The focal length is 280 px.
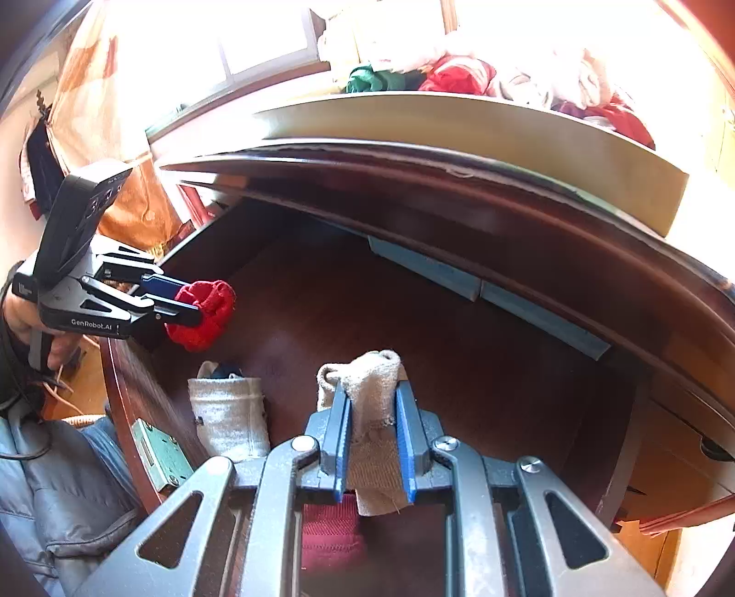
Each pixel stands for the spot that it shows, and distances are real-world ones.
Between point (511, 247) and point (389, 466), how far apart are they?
0.345 ft

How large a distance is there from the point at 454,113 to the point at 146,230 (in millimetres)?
2052

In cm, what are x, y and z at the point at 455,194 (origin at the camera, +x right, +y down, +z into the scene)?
(3.6, -5.1, 10.6)

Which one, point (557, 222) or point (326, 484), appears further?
point (557, 222)

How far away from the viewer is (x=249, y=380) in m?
0.20

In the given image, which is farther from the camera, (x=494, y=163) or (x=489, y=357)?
(x=489, y=357)

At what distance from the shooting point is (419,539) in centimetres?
13.6

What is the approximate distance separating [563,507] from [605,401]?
187 mm

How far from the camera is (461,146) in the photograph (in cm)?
10.6

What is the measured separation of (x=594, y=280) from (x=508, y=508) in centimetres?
8.9

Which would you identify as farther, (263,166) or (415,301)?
(415,301)

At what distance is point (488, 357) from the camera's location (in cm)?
21.0

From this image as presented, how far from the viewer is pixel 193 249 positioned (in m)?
0.27

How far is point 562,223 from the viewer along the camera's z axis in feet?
0.27

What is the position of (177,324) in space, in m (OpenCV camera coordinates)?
(-0.153, 0.007, 0.186)

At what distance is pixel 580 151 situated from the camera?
7.0 cm

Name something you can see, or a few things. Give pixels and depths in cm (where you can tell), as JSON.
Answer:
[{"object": "pale tray", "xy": [460, 124], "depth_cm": 9.8}, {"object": "metal lock plate", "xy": [159, 453]}]

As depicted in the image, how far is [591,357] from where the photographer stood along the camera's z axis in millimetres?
188
